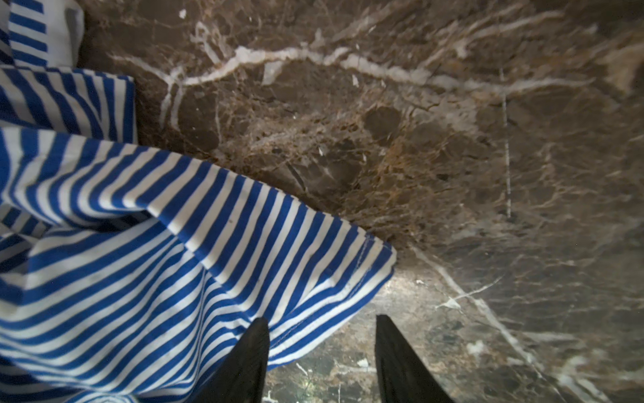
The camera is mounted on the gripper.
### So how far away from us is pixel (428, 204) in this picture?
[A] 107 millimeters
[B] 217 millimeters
[A]

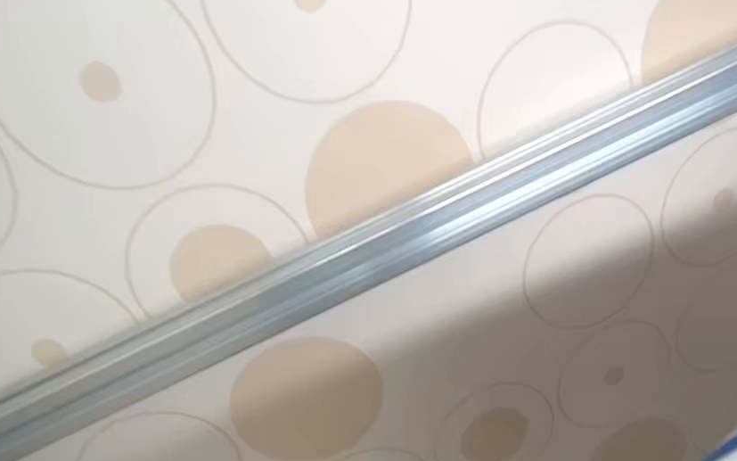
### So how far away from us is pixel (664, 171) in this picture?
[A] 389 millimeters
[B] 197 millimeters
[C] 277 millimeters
[A]

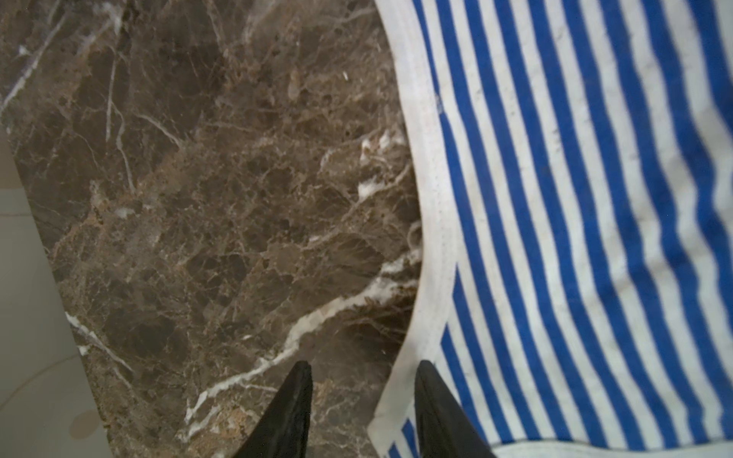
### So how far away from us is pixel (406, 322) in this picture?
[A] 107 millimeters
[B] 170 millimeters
[A]

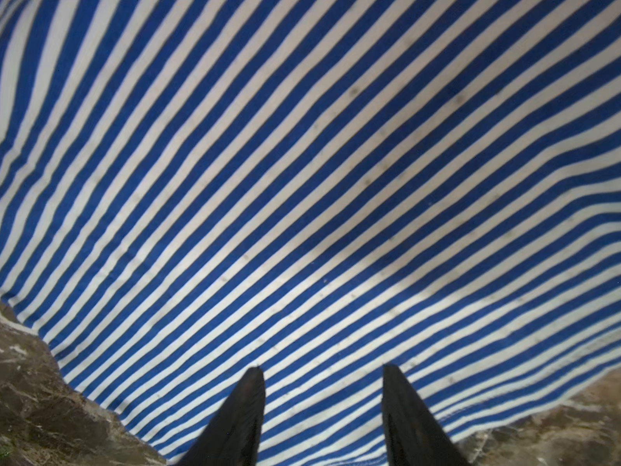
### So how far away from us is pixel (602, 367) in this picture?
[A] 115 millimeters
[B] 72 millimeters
[A]

